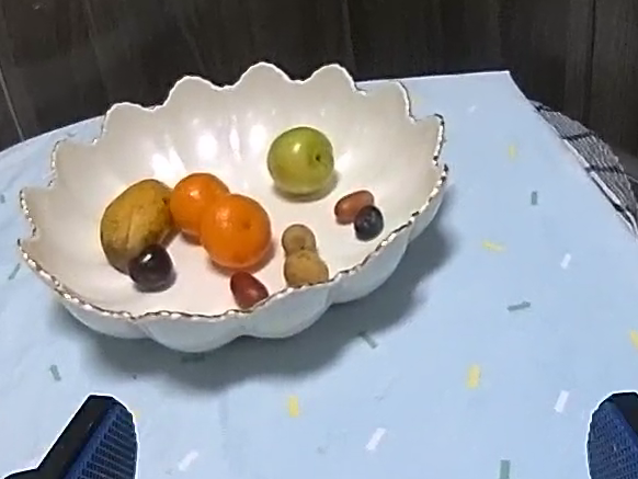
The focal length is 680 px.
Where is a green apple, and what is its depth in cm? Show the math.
Location: (299, 159)
Endpoints: (296, 127), (306, 200)
Apparent size = √((306 − 296)² + (200 − 127)²) = 74 px
True size ≈ 5.2 cm
Distance from the camera = focal length × true size ÷ apparent size = 680 × 5.2 ÷ 74 = 47.8 cm
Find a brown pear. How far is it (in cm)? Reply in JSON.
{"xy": [135, 219], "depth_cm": 43.7}
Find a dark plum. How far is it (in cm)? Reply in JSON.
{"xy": [151, 271], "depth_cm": 41.4}
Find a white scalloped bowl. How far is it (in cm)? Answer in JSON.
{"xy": [89, 164], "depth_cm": 48.0}
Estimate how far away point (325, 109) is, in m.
0.523
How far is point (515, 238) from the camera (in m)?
0.440
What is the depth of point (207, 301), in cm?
41.0
